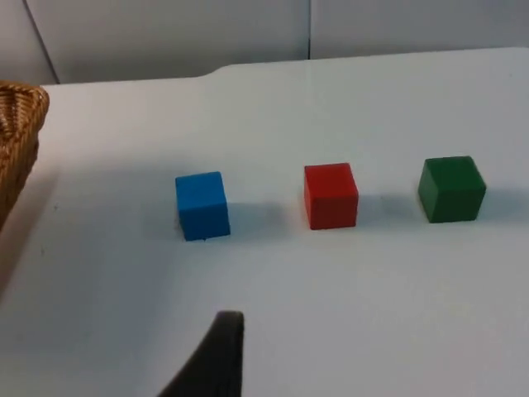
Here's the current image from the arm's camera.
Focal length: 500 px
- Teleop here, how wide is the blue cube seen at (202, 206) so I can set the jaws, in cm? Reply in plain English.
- A gripper closing on the blue cube seen at (202, 206) needs an opening of about 4.9 centimeters.
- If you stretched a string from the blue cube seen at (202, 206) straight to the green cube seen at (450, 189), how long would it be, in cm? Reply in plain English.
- The estimated distance from the green cube seen at (450, 189) to the blue cube seen at (202, 206) is 24.7 centimeters.
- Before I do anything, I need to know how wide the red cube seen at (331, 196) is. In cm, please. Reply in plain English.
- The breadth of the red cube seen at (331, 196) is about 5.8 centimeters.
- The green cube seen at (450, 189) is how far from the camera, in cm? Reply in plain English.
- The z-distance from the camera to the green cube seen at (450, 189) is 50.0 centimeters.
